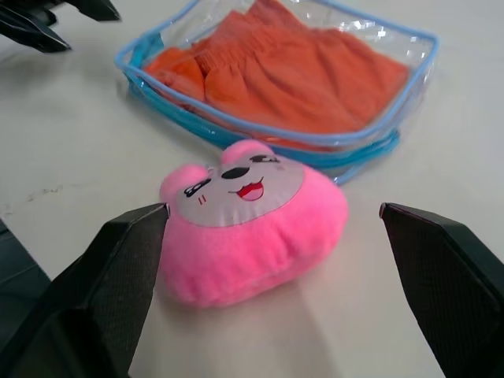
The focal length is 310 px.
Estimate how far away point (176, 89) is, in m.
0.27
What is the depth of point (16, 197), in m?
0.24
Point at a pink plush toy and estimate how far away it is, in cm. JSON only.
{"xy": [254, 220], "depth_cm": 13.7}
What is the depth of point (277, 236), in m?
0.14
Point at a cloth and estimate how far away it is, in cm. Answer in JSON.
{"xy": [268, 70], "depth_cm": 27.8}
